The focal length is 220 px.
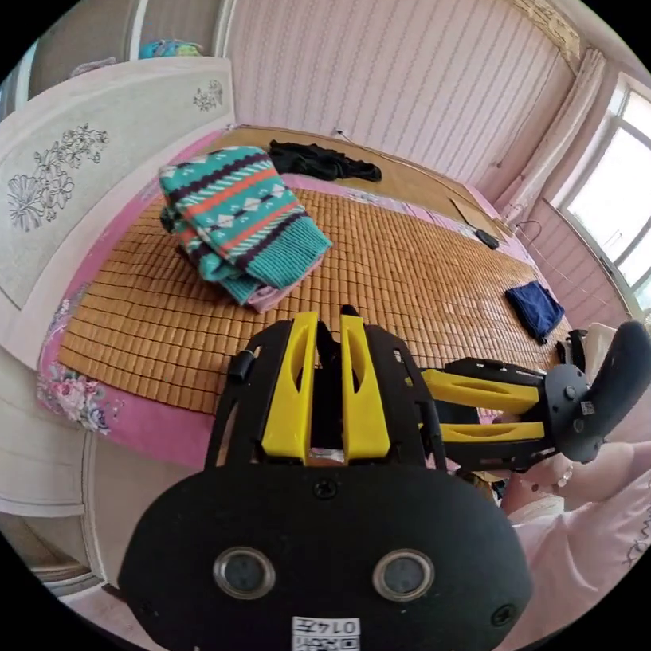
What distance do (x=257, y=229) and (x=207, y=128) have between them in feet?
4.651

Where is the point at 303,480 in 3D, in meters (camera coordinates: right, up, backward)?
(-0.006, -0.040, -0.050)

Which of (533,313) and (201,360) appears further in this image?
(533,313)

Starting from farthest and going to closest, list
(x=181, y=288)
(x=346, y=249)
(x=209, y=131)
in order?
(x=209, y=131) → (x=346, y=249) → (x=181, y=288)

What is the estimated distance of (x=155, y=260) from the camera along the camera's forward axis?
1.845ft

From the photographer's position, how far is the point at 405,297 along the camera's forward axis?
69.2 cm

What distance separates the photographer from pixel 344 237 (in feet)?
2.563

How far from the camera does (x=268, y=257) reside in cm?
44.7

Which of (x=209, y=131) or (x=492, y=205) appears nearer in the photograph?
(x=209, y=131)

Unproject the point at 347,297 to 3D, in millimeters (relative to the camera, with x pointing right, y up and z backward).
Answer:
(64, 80, -639)

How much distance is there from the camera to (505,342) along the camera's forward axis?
2.282 feet

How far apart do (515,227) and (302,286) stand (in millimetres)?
1912

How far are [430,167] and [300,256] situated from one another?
6.869 feet

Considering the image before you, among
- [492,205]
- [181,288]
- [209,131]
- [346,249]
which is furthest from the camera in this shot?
[492,205]

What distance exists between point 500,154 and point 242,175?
2556mm

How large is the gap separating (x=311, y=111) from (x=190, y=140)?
3.455ft

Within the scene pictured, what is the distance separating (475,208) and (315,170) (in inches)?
51.89

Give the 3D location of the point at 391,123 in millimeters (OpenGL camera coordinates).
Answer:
(558, 1727, -1389)

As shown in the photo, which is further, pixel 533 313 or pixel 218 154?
pixel 533 313

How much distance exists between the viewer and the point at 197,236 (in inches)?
15.33

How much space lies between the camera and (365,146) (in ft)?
5.185

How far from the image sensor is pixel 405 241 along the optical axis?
33.98 inches

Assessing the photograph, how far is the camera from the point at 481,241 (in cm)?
108.3
